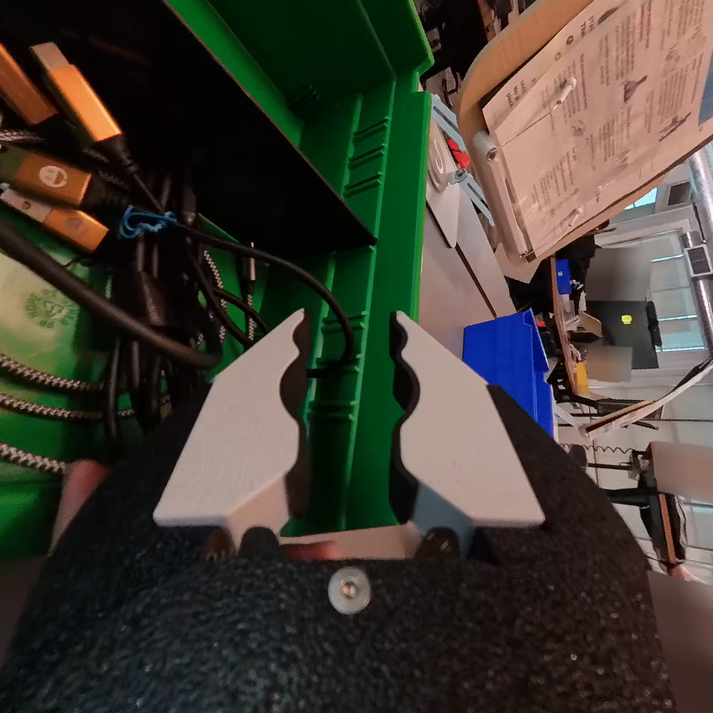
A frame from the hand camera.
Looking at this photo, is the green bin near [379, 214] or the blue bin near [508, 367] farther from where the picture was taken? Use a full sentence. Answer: Between the green bin near [379, 214] and the blue bin near [508, 367], the more distant from the lens is the blue bin.
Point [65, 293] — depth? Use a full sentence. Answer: Point [65, 293] sits 2.9 inches from the camera.
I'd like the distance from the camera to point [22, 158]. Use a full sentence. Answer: The picture puts point [22, 158] at a depth of 4.4 inches.
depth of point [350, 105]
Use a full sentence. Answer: As far as I can tell, point [350, 105] is 9.6 inches from the camera.
